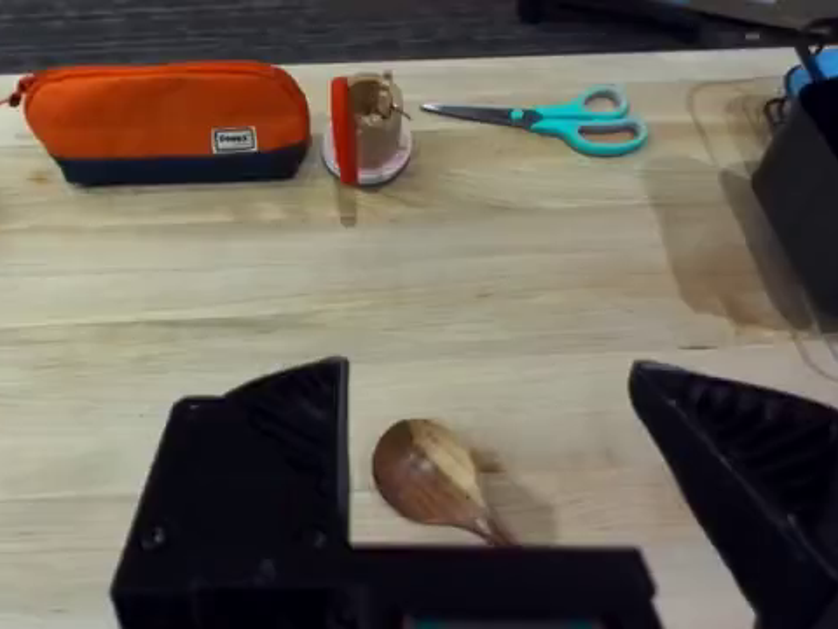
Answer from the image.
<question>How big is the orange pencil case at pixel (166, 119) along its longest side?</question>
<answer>Looks like 23.2cm.</answer>
